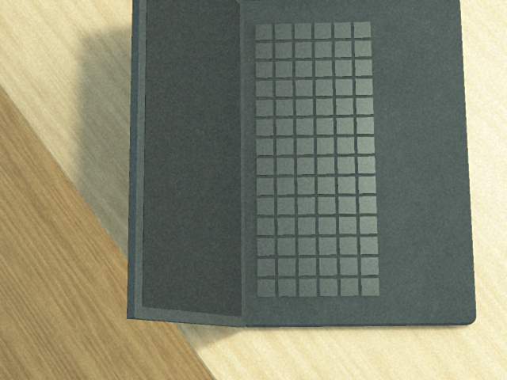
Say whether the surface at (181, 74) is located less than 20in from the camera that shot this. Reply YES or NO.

NO

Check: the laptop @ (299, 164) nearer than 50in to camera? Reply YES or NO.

YES

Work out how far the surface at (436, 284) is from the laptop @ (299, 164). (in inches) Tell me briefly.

6.6in or so.

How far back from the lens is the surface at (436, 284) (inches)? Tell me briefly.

Somewhere near 33.2in.

